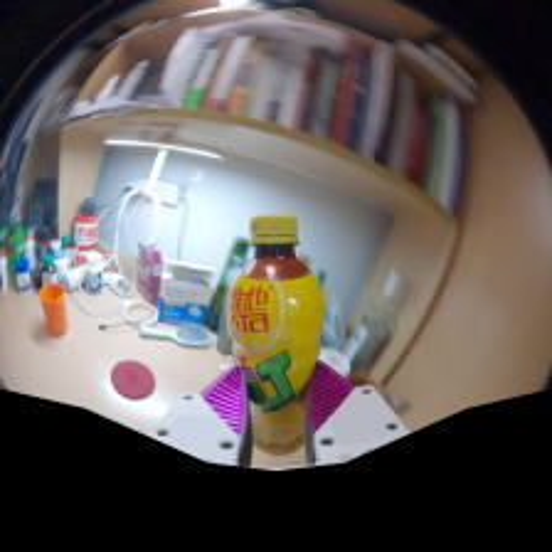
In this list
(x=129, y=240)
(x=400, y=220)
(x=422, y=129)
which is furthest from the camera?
(x=129, y=240)

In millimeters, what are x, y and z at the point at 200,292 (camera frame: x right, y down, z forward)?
(-180, 41, 485)

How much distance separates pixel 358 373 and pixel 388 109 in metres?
0.543

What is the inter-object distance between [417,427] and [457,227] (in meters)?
0.394

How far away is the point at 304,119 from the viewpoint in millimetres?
292

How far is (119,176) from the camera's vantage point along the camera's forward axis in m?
0.586

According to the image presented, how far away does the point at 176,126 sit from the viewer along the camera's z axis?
0.971 ft

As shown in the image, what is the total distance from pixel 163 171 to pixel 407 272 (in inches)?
31.50

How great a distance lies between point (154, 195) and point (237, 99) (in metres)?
0.284

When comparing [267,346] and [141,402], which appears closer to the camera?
[267,346]

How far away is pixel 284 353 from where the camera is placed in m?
0.096

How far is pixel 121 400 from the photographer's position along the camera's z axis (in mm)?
234

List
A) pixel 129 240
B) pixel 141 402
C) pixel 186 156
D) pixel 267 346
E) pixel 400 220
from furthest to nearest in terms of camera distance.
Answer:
pixel 129 240 → pixel 186 156 → pixel 400 220 → pixel 141 402 → pixel 267 346

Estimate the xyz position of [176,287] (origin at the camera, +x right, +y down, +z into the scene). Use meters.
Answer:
(-0.234, 0.028, 0.460)

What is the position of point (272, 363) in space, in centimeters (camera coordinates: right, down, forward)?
(-0.2, 4.2, 9.7)

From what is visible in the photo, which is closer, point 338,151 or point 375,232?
point 338,151

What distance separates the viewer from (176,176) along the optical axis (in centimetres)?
61.4

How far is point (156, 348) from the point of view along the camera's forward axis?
393 mm

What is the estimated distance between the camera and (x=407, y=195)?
307 millimetres

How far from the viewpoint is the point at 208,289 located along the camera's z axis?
1.603 feet

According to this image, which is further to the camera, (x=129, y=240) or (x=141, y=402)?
(x=129, y=240)

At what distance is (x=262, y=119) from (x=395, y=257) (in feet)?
1.510

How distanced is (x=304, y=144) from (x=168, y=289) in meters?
0.412
